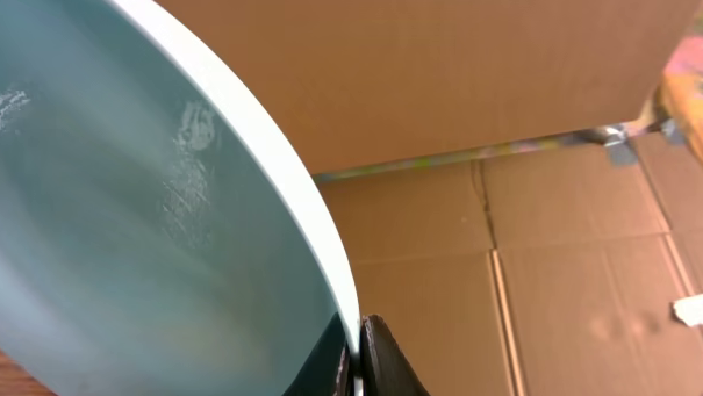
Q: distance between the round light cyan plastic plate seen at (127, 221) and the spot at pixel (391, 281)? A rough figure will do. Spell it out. Sixty-three centimetres.
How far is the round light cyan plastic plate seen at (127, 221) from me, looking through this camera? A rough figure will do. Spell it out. Fourteen centimetres.
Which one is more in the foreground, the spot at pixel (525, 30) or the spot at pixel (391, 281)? The spot at pixel (525, 30).
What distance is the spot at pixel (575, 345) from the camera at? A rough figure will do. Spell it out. Sixty-two centimetres.
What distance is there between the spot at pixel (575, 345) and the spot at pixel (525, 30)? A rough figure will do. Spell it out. Fifty-one centimetres.
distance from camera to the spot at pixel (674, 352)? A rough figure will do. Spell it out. Fifty-nine centimetres.
